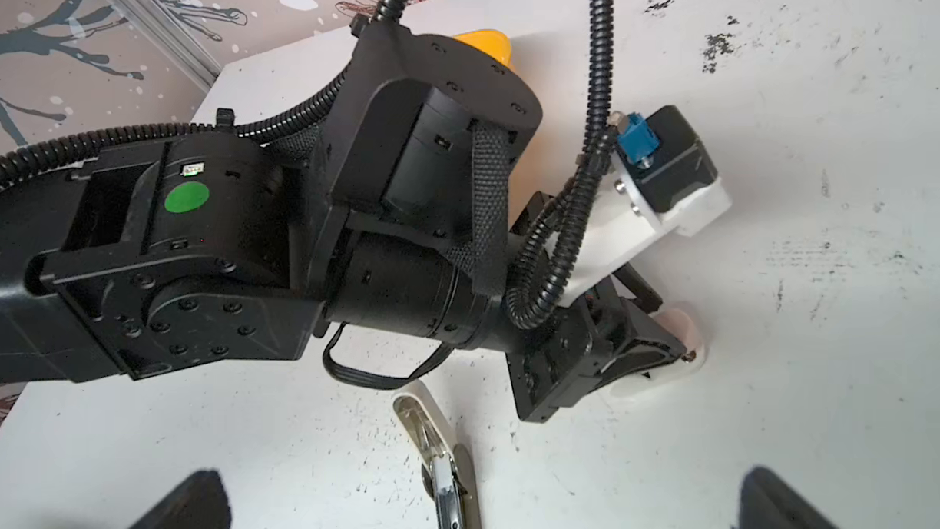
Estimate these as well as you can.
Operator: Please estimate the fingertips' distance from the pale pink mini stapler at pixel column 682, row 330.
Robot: Roughly 25.0 cm.
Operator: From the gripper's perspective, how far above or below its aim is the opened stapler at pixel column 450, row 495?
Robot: 22.0 cm down.
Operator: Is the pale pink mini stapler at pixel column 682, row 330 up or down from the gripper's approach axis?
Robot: Down.
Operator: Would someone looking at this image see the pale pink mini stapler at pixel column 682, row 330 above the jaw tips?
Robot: Yes.
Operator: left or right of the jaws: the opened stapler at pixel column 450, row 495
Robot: Left.
